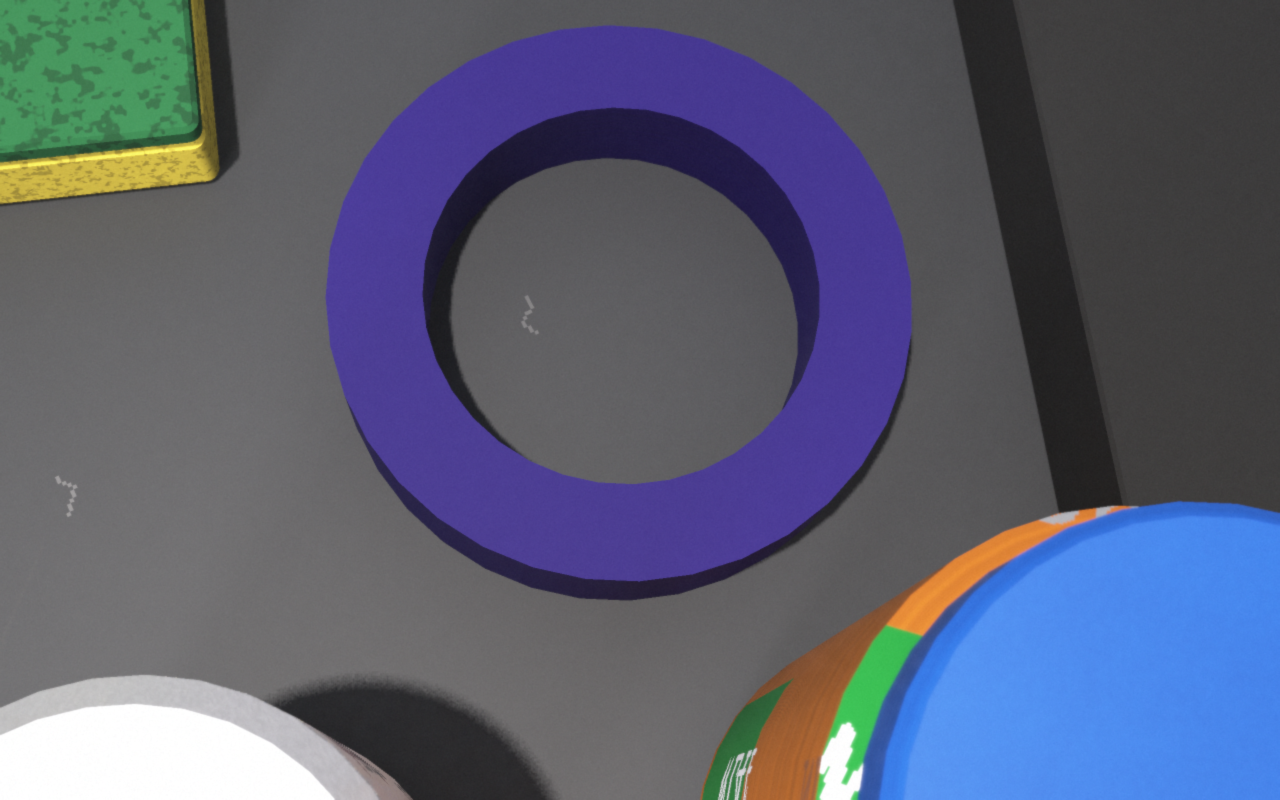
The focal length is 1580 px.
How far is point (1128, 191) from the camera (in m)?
0.304
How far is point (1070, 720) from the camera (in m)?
0.164
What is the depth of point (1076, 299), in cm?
29.9
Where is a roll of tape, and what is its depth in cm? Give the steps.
Location: (687, 132)
Edges: (410, 104), (818, 512)
Apparent span = √((818 - 410)² + (512 - 104)²) = 577 px
Actual span ≈ 11.2 cm
Distance from the camera = focal length × actual span / apparent span = 1580 × 11.2 / 577 = 30.7 cm
